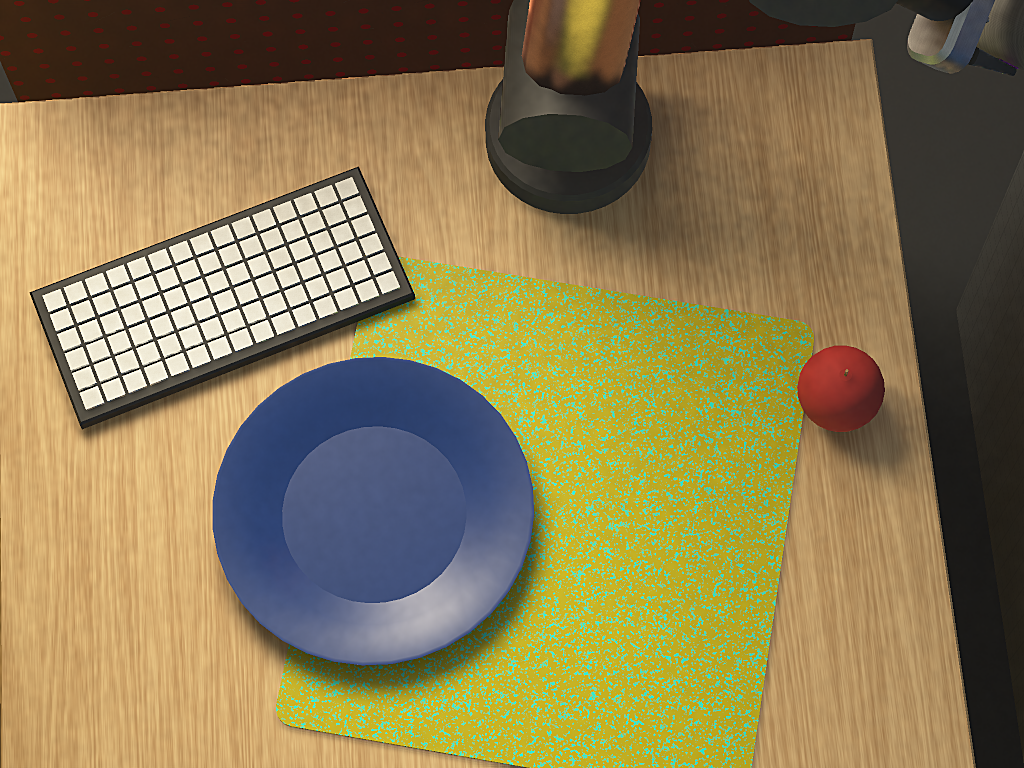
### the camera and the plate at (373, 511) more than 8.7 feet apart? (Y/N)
N.

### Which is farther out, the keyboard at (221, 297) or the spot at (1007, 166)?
The spot at (1007, 166).

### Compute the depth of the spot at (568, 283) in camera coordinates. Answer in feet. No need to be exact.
About 7 feet.

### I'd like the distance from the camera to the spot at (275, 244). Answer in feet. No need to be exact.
About 7 feet.

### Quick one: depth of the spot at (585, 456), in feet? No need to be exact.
About 7 feet.

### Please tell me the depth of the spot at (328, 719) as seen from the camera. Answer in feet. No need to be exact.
About 7 feet.

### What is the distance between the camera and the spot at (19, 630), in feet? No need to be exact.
About 7 feet.

